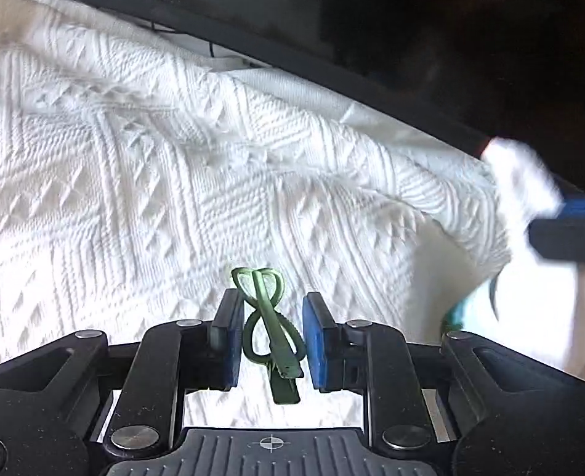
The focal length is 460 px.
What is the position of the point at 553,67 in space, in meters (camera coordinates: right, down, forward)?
(0.174, -0.107, 0.253)

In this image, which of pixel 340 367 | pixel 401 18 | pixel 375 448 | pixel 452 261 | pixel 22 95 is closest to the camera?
pixel 375 448

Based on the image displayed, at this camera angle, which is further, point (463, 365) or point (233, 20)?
point (233, 20)

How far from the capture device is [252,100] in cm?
27.2

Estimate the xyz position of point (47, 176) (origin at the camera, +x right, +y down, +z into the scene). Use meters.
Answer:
(-0.115, -0.027, 0.194)

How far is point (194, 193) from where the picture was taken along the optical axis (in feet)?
0.729

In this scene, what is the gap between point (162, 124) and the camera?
0.766 ft

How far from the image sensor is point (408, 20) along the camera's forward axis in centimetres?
25.8

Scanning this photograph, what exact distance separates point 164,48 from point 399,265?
0.685 ft

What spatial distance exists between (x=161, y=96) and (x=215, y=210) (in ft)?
0.285

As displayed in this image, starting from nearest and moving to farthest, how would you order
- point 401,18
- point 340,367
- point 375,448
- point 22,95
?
point 375,448, point 340,367, point 22,95, point 401,18

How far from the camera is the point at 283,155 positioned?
266 mm

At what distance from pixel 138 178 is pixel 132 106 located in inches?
1.98

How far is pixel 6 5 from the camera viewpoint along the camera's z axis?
0.250 m

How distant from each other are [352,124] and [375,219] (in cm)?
7.6

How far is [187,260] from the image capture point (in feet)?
0.695

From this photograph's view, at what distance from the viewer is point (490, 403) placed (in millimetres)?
70

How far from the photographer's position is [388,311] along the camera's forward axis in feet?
0.763

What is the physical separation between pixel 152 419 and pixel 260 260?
0.518 ft

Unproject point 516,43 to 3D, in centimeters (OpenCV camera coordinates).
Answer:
(14.6, -12.0, 25.1)

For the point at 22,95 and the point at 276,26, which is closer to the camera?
the point at 22,95

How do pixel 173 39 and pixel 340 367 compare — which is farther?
pixel 173 39

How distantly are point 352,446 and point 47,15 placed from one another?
1.079 feet
